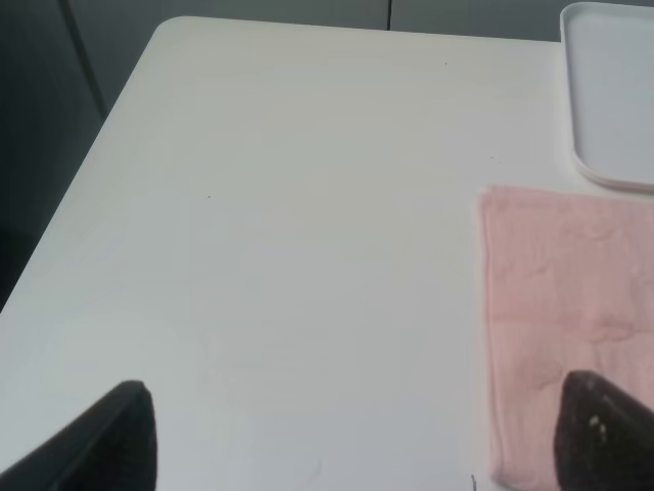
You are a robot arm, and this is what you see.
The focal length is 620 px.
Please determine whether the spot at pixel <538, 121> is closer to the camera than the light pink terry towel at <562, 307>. no
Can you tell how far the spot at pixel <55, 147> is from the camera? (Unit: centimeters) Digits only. 90.6
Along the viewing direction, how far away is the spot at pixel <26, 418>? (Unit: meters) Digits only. 0.375
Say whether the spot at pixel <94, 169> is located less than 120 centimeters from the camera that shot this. yes
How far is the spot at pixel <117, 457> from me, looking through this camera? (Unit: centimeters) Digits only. 9.2
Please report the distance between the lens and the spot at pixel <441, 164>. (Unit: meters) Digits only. 0.519
